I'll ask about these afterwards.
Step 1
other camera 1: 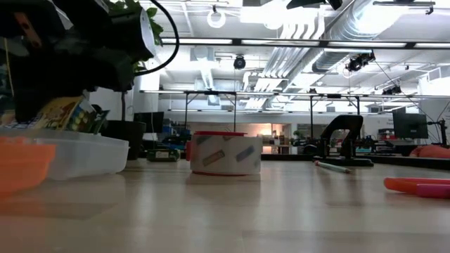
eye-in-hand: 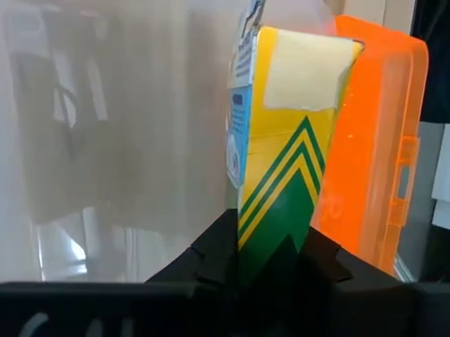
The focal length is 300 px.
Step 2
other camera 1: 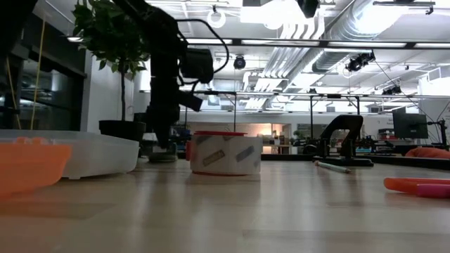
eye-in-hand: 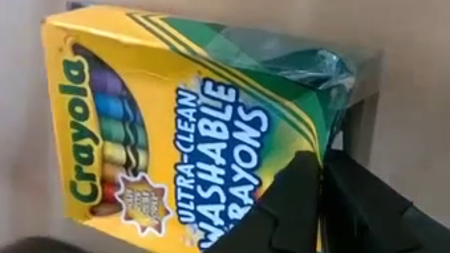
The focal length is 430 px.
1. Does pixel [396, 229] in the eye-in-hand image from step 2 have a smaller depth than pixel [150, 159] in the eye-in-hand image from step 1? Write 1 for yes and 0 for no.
1
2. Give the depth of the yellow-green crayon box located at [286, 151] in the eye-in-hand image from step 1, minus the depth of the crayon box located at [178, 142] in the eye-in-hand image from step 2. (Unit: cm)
-5.8 centimetres
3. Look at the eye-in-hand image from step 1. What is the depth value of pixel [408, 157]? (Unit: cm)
24.0 centimetres
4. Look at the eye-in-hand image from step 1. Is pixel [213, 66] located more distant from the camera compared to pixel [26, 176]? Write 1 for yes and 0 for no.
1
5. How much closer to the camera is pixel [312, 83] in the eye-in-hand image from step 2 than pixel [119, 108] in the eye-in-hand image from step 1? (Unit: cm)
2.4 centimetres
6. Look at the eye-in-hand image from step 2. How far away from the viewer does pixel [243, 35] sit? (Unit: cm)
12.4 centimetres
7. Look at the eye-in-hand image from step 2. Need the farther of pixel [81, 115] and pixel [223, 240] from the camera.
pixel [81, 115]
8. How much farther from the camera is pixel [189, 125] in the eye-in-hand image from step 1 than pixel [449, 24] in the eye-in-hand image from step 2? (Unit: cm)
3.5 centimetres
